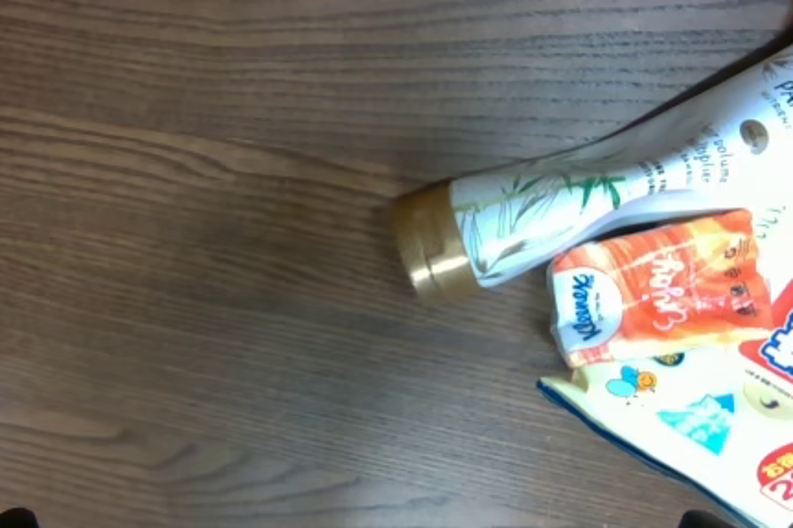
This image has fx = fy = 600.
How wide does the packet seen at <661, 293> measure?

Approximately 48 millimeters

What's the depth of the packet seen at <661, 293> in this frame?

Approximately 233 millimeters

